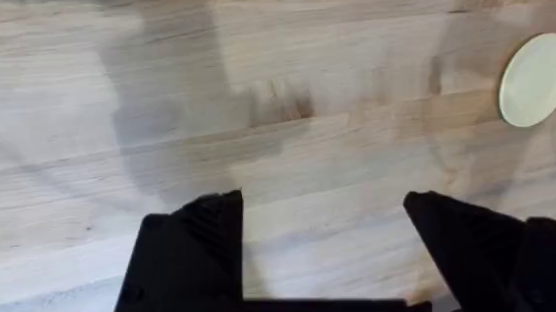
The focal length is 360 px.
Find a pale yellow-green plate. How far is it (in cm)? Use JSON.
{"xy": [531, 80], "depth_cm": 45.1}
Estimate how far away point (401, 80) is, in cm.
40.4
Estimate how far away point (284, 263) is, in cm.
44.7
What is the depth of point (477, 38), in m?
0.413
